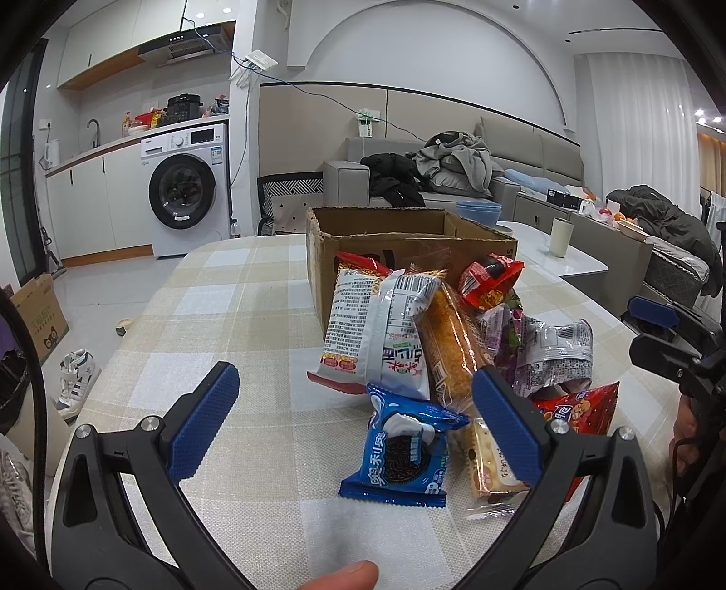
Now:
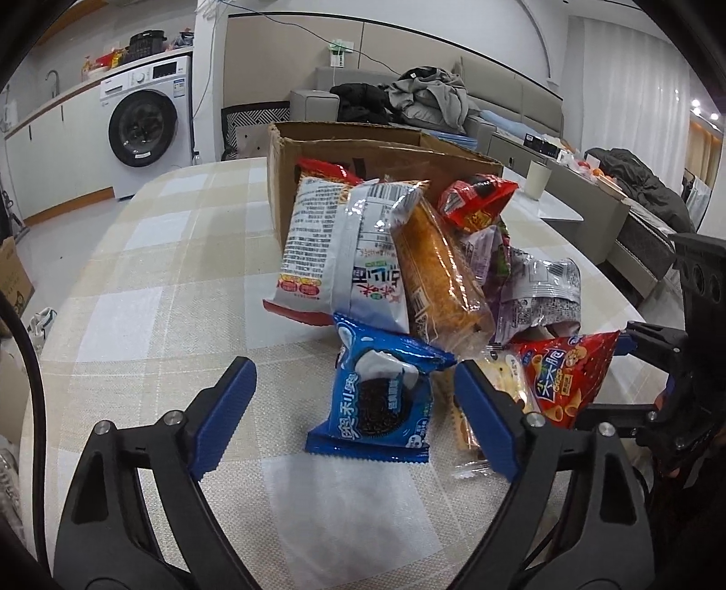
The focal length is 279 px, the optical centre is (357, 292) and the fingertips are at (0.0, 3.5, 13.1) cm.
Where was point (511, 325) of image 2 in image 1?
[525, 387]
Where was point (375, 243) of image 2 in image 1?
[401, 328]
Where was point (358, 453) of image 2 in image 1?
[384, 498]
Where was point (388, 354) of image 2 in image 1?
[410, 417]
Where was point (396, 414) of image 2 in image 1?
[417, 465]
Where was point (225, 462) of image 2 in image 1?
[267, 501]
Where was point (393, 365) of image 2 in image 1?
[414, 425]
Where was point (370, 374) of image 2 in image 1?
[395, 432]
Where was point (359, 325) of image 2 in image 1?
[388, 394]
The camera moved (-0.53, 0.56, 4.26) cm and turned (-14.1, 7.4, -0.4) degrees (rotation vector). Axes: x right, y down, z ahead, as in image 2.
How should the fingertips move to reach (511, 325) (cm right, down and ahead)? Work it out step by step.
In image 1: (525, 387)
Lens distortion: too large to triangulate
Depth by eye ≈ 22.9 cm
Right of the camera ≈ 14.3 cm
Down from the camera ≈ 3.0 cm
Offset = (right, down, depth) - fingertips = (14.3, 3.0, 22.9) - (0.0, 3.5, 13.1) = (14.3, -0.5, 9.8) cm
Would the fingertips close on that exact spot? no
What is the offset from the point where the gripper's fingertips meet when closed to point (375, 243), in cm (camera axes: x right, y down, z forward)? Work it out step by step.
In image 1: (401, 328)
Lens distortion: too large to triangulate
Depth by eye ≈ 16.9 cm
Right of the camera = (x - centre x) * depth / focal length = (375 - 357) * 16.9 / 279 = 1.1 cm
Down from the camera = (y - centre y) * depth / focal length = (243 - 292) * 16.9 / 279 = -3.0 cm
Offset = (right, down, depth) - fingertips = (1.1, -3.0, 16.9) - (0.0, 3.5, 13.1) = (1.1, -6.5, 3.8) cm
Would the fingertips close on that exact spot? no
